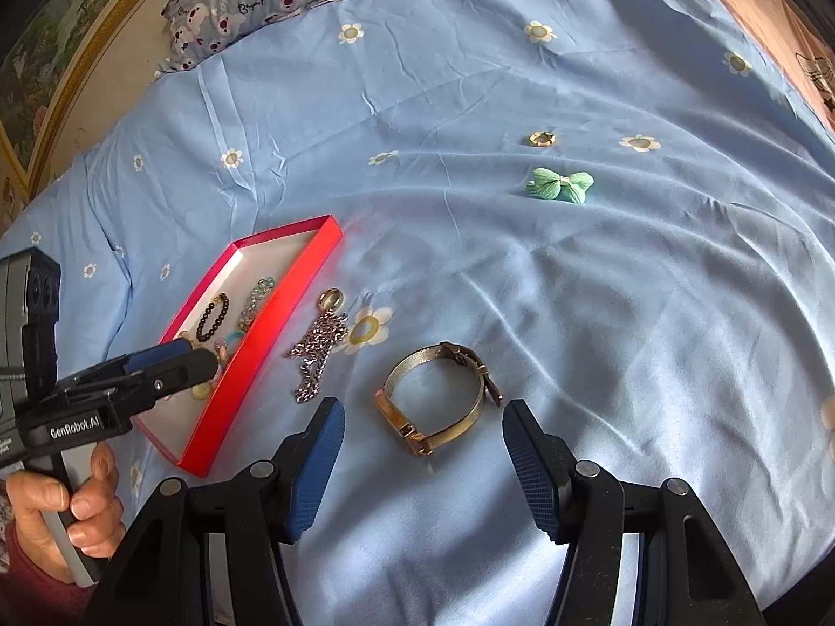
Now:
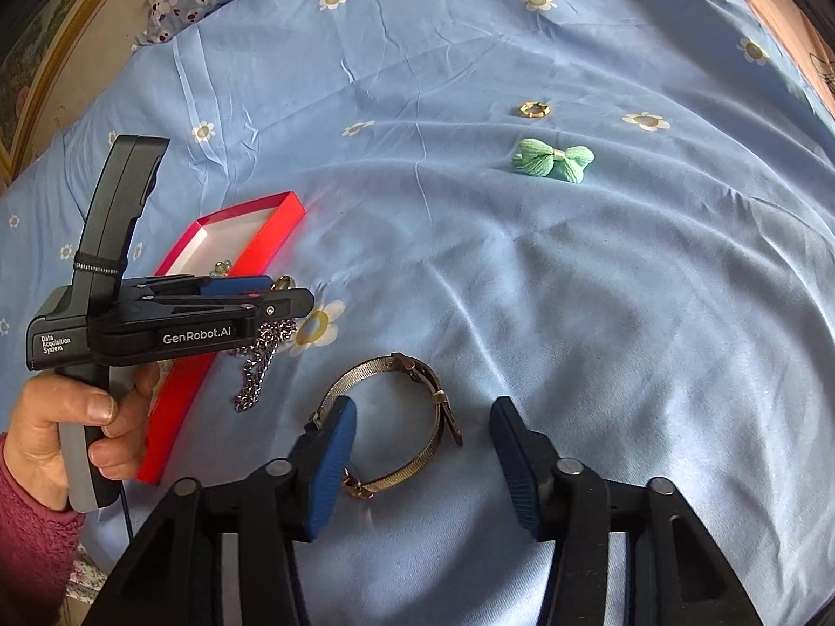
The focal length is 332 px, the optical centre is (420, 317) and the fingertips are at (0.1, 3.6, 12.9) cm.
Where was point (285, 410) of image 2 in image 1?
[347, 396]
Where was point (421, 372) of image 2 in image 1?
[465, 354]
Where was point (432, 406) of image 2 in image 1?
[475, 379]
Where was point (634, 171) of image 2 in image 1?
[628, 190]
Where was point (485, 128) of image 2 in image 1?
[502, 158]
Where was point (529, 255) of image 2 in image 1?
[544, 264]
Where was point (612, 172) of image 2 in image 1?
[610, 192]
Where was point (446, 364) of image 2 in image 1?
[485, 349]
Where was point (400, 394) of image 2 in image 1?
[447, 374]
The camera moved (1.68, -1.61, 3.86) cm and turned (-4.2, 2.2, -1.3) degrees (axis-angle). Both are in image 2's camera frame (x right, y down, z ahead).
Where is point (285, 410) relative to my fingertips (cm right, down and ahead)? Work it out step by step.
Same point in image 1: (347, 396)
Lens distortion: too large to triangulate
Depth by eye ≈ 15.8 cm
Right of the camera ≈ -7.0 cm
Down from the camera ≈ 4.8 cm
From the fingertips = (right, down, depth) − fingertips = (-7.0, 4.8, 15.8) − (0.1, 3.6, 12.9) = (-7.1, 1.2, 2.9) cm
Between the fingers? no
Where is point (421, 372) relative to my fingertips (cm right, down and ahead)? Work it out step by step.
Same point in image 1: (465, 354)
Lens distortion: small
With the camera's turn undone = (465, 354) rotated by (4.2, -2.2, 1.3) degrees = (451, 330)
Disparity in y = 330 − 372 = -42 px
Pixels from centre = 330 − 317 = 13 px
Depth = (focal length × move down − pixels from centre × move ahead) ÷ disparity = (332 × (-1.61) − 13 × 3.86) ÷ (-42) = (-534.52 − 50.18) ÷ (-42) = -584.7 ÷ (-42) = 13.9 cm
Right of the camera = (x − centre x) × depth ÷ focal length = (421 − 420) × 13.9 ÷ 332 = 0.0 cm
Down from the camera = (y − centre y) × depth ÷ focal length = (372 − 317) × 13.9 ÷ 332 = 2.3 cm
From the fingertips = (right, down, depth) − fingertips = (0.0, 2.3, 13.9) − (0.1, 3.6, 12.9) = (-0.1, -1.3, 1.0) cm
Between the fingers? maybe
